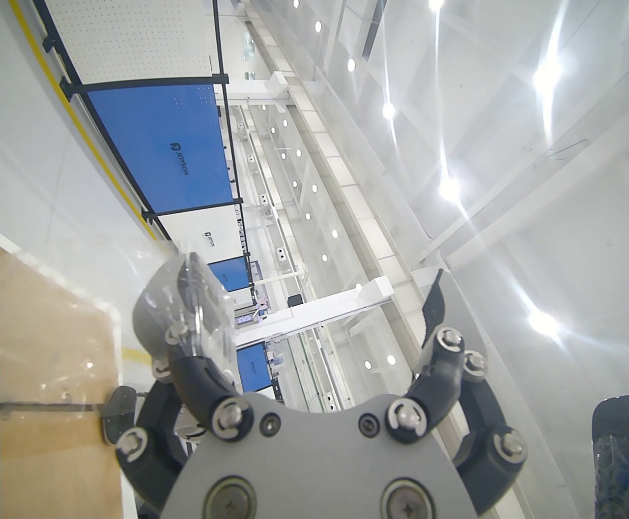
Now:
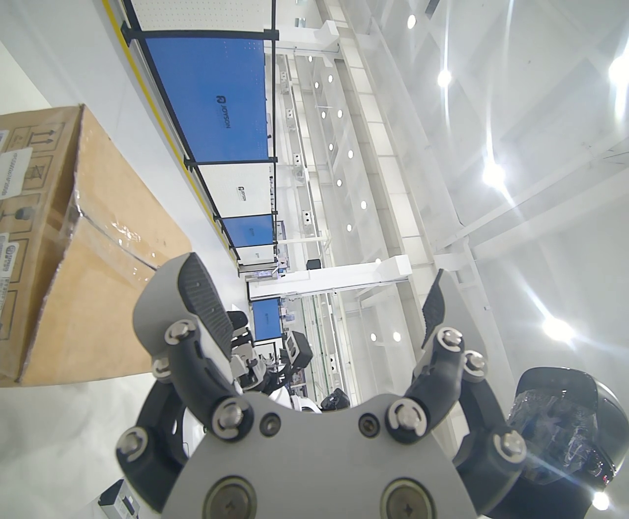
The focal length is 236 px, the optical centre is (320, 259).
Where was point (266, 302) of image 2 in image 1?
[250, 349]
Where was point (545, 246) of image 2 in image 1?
[515, 246]
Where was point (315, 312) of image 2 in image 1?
[304, 350]
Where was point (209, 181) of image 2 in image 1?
[172, 231]
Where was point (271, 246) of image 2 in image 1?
[248, 289]
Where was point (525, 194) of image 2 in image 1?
[481, 201]
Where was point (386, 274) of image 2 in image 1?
[369, 298]
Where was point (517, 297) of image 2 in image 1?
[499, 299]
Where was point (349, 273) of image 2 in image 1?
[332, 304]
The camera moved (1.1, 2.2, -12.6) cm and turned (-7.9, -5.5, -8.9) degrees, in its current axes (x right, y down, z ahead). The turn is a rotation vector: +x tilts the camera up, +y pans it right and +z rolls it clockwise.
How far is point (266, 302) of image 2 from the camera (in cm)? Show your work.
In image 1: (250, 349)
Lens distortion: small
With the camera's turn undone = (250, 349) rotated by (7.9, 5.5, 8.9) degrees = (266, 302)
Shift in x = 266 - 266 = 0 px, too small to triangulate
Depth by eye ≈ 655.3 cm
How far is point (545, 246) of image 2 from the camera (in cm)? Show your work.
In image 1: (515, 246)
Lens distortion: too large to triangulate
Depth by eye ≈ 333.2 cm
